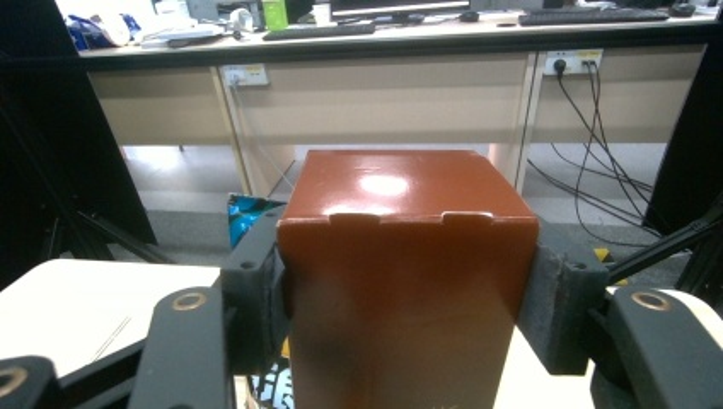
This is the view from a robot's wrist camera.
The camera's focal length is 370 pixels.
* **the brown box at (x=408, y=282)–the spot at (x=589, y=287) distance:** 0.035 metres
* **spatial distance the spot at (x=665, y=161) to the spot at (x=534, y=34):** 0.557 metres
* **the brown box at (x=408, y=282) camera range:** 0.081 metres
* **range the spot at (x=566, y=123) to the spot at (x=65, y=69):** 1.593 metres
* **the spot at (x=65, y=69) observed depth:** 0.997 metres
